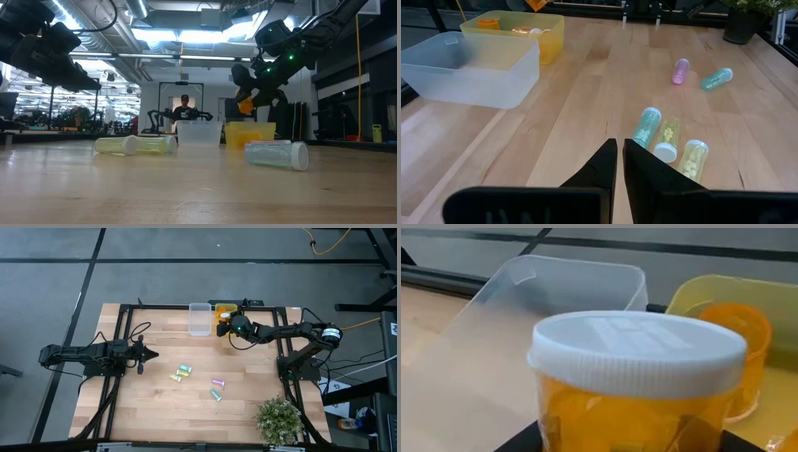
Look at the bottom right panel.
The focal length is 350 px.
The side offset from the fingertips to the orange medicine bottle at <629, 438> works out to 0.4 centimeters to the left.
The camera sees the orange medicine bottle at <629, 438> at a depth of 6.9 centimeters.
